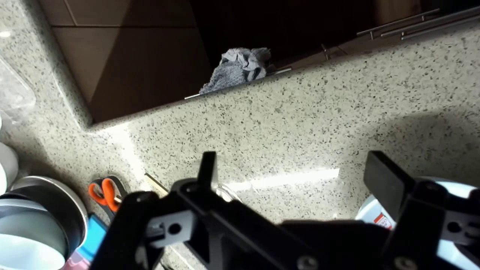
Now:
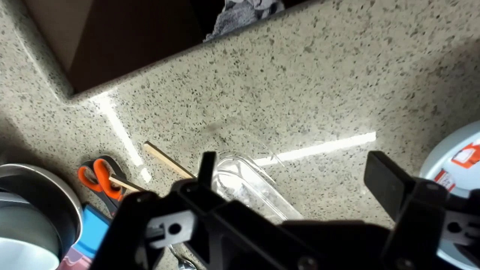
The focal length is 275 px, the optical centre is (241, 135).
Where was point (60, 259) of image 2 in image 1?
[66, 259]
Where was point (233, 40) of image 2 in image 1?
[221, 97]
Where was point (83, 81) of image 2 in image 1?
[100, 112]
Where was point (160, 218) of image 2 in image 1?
on the gripper
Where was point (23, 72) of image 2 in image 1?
[54, 104]
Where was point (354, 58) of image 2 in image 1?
[312, 120]
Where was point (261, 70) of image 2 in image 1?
[242, 122]
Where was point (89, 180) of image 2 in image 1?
[97, 194]
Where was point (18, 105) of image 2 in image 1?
[46, 129]
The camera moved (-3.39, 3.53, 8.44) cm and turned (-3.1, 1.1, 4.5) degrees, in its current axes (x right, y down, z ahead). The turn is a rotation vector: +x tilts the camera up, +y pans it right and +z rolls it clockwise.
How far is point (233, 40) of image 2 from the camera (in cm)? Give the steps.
In image 1: (221, 97)
Lens distortion: small
Corrected for the turn = (221, 97) rotated by (3.1, -1.1, -4.5) degrees = (212, 84)
Parallax in y = 84 − 40 = 44 px
Pixels from centre = 84 − 135 = -51 px
Depth = (focal length × move down − pixels from centre × move ahead) / parallax = (275 × 3.53 − (-51) × 8.44) / 44 = (970.75 − (-430.44)) / 44 = 1401.19 / 44 = 31.8 cm
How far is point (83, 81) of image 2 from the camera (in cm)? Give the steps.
In image 1: (100, 112)
Lens distortion: small
Corrected for the turn = (100, 112) rotated by (3.1, -1.1, -4.5) degrees = (91, 108)
Parallax in y = 108 − 81 = 27 px
Pixels from centre = 108 − 135 = -27 px
Depth = (focal length × move down − pixels from centre × move ahead) / parallax = (275 × 3.53 − (-27) × 8.44) / 27 = (970.75 − (-227.88)) / 27 = 1198.63 / 27 = 44.4 cm
